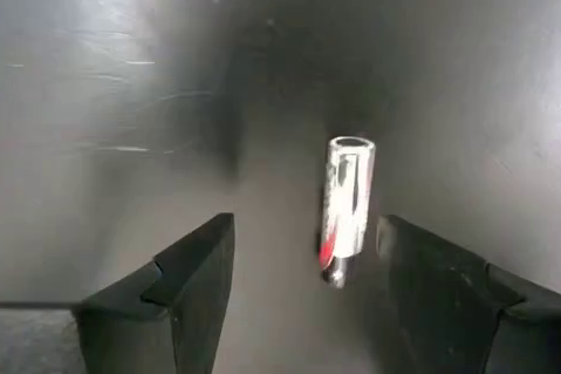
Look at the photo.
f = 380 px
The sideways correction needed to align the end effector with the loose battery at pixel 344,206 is 0.6 inches to the right.
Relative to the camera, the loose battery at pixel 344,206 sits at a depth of 5.2 inches.
